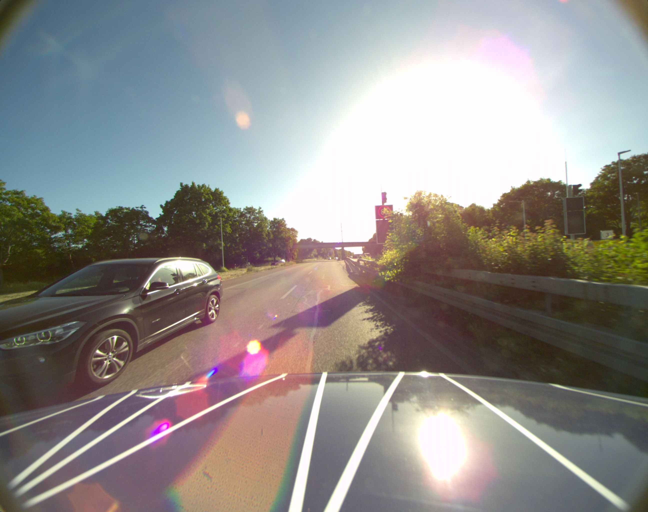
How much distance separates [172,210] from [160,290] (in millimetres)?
45822

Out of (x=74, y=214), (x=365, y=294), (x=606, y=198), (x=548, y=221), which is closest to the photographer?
(x=365, y=294)

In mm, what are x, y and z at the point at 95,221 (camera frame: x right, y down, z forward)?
(-39243, -6354, 38864)

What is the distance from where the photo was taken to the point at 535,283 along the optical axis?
3.06m

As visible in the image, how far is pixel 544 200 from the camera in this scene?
48.3 meters

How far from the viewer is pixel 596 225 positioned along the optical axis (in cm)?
5092

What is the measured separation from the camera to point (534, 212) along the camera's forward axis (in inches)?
1942

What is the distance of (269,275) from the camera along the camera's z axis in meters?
21.1

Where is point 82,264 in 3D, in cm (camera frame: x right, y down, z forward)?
(-4211, 97, 3954)

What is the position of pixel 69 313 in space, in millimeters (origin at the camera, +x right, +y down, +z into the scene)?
(-3401, 737, 3030)

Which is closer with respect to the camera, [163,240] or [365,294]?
[365,294]

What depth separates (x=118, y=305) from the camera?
3361 millimetres

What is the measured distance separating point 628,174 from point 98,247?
296 ft

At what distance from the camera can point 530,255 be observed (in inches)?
138

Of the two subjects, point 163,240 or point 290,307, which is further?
point 163,240

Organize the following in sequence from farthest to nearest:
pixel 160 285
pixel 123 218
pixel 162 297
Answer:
pixel 123 218 > pixel 160 285 > pixel 162 297

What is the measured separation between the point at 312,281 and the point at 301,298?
601cm

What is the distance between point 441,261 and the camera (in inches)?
205

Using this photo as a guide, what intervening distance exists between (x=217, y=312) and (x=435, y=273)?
17.7 ft

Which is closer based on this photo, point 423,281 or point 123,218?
point 423,281

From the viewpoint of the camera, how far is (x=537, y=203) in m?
49.6

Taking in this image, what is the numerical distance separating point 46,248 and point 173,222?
1708 centimetres

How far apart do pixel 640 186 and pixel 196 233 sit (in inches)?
3241
